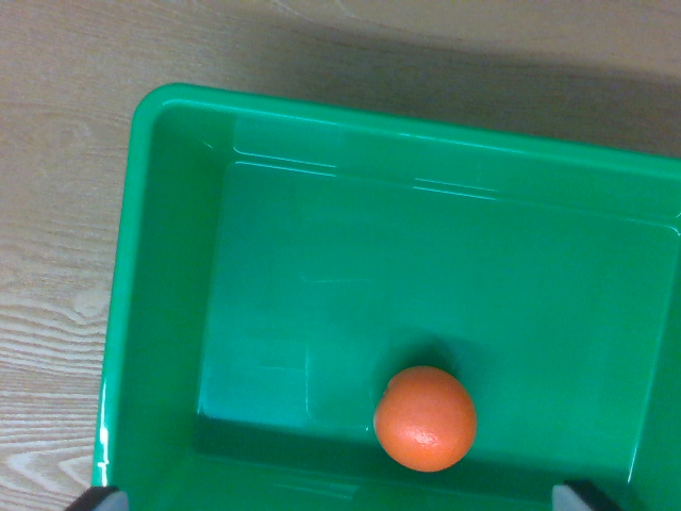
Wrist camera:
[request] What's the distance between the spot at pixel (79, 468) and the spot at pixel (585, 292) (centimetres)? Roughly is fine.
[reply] 41 cm
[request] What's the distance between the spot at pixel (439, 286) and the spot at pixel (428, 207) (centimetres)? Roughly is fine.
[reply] 6 cm
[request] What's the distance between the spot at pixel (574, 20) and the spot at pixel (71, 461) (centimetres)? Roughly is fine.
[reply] 49 cm
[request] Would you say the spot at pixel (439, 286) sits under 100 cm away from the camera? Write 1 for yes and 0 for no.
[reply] 1
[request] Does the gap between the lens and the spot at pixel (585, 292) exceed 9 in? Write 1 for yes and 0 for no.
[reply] 1
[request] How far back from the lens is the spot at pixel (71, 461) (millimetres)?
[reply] 502 mm
